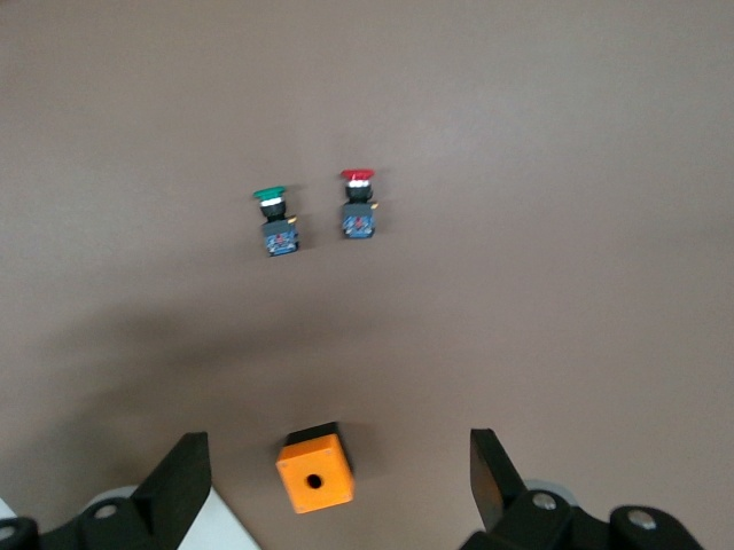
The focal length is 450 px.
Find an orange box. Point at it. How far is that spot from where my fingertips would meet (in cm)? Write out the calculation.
Where the fingertips would meet: at (340, 438), depth ≈ 16.4 cm
Orange box: at (314, 469), depth ≈ 54.7 cm
Ahead = object depth - fingertip depth = 54.7 - 16.4 = 38.3 cm
Right of the fingertips ≈ -5.7 cm
Down from the fingertips ≈ 17.9 cm
Total distance = √(ahead² + right² + down²) = √(38.3² + (-5.7)² + 17.9²) = 42.7 cm
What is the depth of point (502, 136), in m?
0.514
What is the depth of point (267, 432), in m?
0.609
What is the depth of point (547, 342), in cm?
56.6
